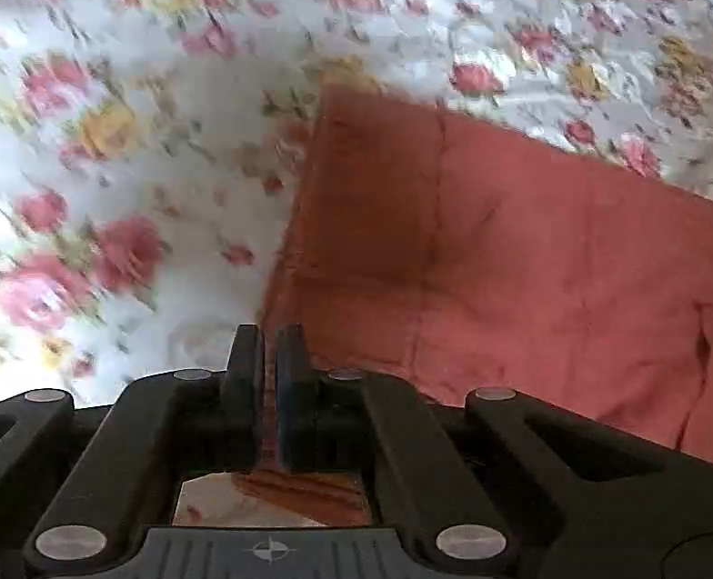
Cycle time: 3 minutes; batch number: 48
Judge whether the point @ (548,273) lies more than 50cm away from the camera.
No.
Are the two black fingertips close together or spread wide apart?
Close together
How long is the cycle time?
3 minutes
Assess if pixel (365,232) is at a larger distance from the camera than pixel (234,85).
No.
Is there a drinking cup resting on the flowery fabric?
No, there isn't
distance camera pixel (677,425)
Roughly 21.5cm.
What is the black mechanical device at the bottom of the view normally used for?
Gripping and picking things up
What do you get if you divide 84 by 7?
Dividing 84 by 7 gives 12.
